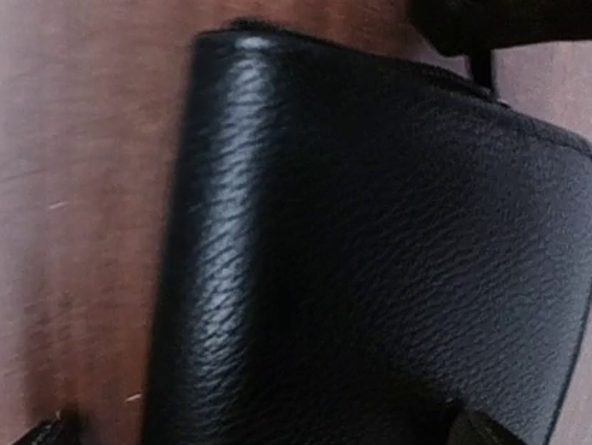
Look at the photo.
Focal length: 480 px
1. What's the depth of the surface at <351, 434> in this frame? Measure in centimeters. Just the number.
9.5
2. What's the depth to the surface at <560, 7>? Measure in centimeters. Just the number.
6.6
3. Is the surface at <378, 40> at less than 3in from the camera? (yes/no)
no
